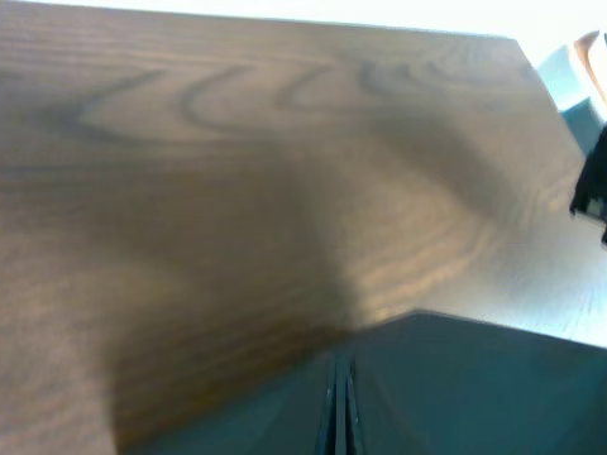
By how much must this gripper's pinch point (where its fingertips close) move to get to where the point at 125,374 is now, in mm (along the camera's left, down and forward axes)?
(120, 60, 176)

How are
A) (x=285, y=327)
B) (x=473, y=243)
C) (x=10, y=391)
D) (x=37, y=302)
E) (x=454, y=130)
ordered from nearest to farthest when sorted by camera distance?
(x=10, y=391), (x=37, y=302), (x=285, y=327), (x=473, y=243), (x=454, y=130)

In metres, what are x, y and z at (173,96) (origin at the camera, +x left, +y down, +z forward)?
(0.110, -0.113, 0.363)

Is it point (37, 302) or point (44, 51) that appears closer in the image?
point (37, 302)

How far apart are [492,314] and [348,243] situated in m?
0.21

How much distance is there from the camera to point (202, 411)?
285mm

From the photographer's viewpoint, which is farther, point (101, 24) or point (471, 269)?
point (471, 269)

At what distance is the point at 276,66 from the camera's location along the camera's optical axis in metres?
0.44

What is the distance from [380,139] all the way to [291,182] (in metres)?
0.15

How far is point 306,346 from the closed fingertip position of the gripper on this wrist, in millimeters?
254

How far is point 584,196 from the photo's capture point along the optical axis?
0.778 ft

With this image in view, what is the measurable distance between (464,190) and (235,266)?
0.35 meters

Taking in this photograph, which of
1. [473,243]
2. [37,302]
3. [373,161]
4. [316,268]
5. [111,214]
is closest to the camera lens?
[37,302]

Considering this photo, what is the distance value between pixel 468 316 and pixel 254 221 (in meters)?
0.27

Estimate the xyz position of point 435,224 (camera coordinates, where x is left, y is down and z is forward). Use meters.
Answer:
(-0.159, -0.004, 0.480)

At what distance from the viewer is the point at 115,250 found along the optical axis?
0.969 feet

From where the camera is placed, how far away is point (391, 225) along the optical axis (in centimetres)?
44.1

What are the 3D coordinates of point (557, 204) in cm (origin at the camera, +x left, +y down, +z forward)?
(-43.1, -4.0, 66.1)

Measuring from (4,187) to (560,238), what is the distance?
0.70 metres

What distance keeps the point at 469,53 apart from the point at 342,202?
458 millimetres

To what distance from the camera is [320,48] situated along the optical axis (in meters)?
0.49

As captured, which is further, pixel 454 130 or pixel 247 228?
pixel 454 130

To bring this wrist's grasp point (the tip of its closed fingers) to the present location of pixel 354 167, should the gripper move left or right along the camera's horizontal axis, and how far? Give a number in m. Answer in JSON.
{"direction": "right", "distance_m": 0.049}

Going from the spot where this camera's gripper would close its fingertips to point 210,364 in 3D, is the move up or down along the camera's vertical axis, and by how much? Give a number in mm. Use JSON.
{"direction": "down", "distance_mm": 64}

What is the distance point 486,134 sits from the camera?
0.62 metres

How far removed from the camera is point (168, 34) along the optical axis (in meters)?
0.38

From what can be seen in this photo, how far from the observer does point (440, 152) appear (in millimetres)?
538
